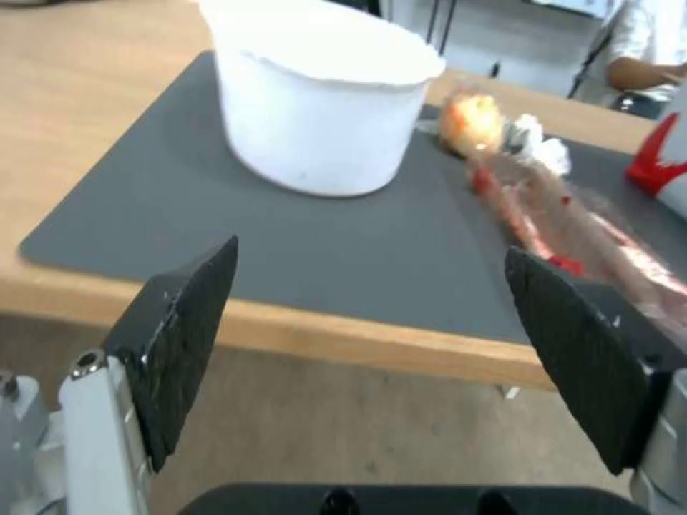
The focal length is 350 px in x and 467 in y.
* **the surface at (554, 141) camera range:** 18.6 inches.
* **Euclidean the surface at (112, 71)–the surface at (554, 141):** 22.9 inches.
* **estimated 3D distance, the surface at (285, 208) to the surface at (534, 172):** 11.3 inches.
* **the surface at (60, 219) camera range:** 9.8 inches.
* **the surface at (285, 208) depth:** 12.4 inches.
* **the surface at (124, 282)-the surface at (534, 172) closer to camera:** The surface at (124, 282).
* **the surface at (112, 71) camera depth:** 16.9 inches.
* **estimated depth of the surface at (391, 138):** 12.7 inches.
